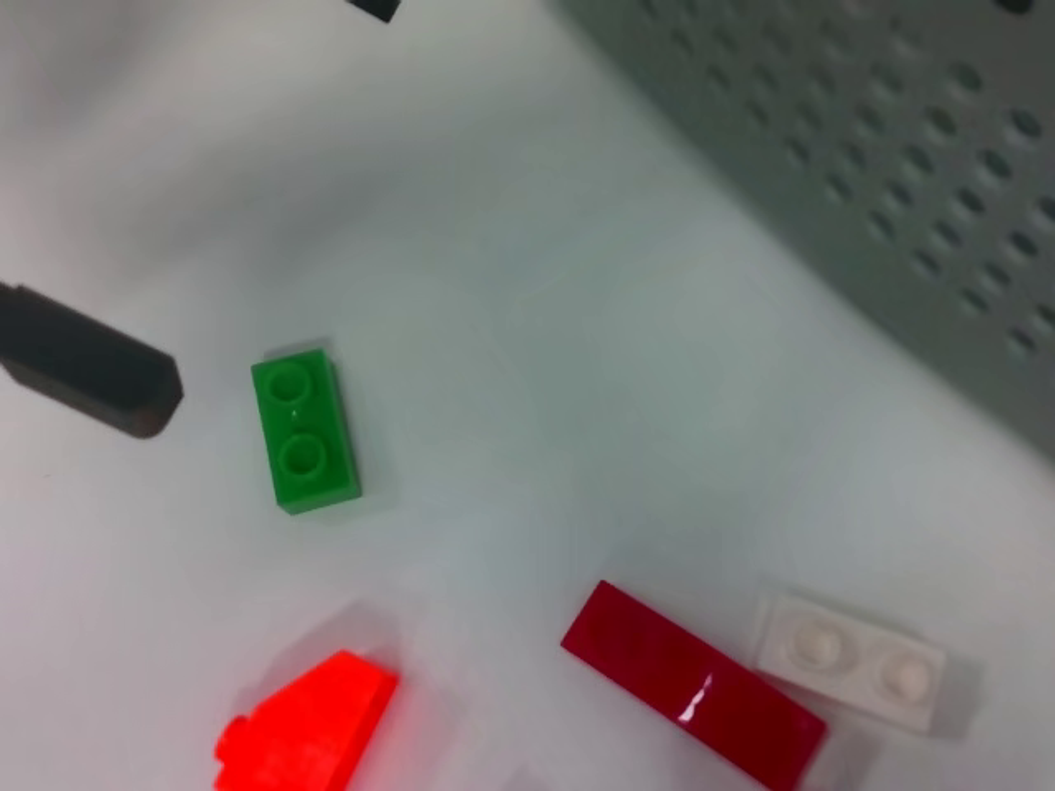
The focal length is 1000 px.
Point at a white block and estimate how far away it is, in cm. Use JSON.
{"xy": [862, 666], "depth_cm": 18.4}
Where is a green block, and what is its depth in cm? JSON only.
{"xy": [299, 399], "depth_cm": 20.4}
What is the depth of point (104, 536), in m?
0.209
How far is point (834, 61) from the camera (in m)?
0.158
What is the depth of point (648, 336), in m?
0.214
